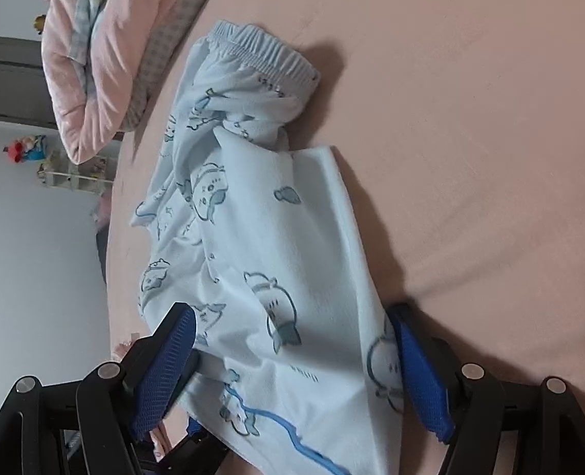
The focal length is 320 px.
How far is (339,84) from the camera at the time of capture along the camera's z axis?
0.13 meters

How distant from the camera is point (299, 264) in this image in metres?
0.12

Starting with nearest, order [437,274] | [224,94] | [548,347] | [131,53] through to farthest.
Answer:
[548,347]
[437,274]
[224,94]
[131,53]

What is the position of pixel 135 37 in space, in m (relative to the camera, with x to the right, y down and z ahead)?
(-0.307, -0.385, 0.464)

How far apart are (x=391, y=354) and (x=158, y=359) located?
0.07 m

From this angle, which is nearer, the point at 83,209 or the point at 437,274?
the point at 437,274

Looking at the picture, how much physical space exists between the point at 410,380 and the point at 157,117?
63.2 cm

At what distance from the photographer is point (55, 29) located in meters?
0.42

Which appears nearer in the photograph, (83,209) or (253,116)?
(253,116)

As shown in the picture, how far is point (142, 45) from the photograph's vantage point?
504 millimetres

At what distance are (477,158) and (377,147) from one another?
42 millimetres

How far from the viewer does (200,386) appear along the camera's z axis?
19.0cm

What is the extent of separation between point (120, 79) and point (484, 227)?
716 millimetres

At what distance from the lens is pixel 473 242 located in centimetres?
8.0

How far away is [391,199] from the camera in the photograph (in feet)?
0.35

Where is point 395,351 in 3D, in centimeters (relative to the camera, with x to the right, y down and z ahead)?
(3.4, 3.8, 9.5)

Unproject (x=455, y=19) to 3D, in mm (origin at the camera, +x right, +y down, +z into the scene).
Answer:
(61, -80, 84)

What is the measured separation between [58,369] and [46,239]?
96.4 centimetres

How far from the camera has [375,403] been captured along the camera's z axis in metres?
0.09

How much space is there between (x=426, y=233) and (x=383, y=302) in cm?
2.8

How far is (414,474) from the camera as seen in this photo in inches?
3.19

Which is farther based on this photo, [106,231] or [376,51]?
[106,231]

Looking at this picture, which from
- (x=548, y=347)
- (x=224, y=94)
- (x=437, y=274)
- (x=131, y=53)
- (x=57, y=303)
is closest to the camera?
(x=548, y=347)
